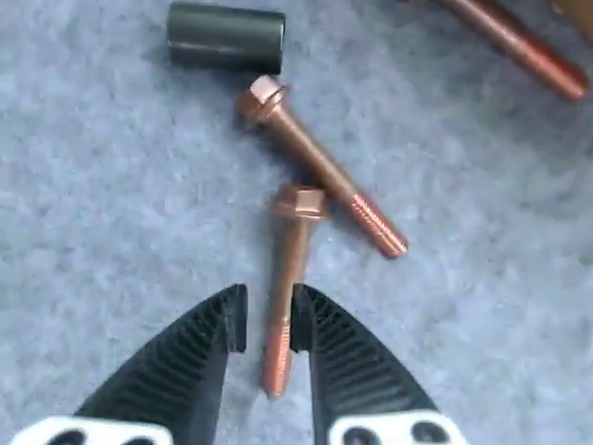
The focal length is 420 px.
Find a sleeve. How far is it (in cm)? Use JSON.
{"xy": [226, 35], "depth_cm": 12.1}
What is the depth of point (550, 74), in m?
0.134
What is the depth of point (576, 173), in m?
0.146
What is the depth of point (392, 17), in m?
0.137
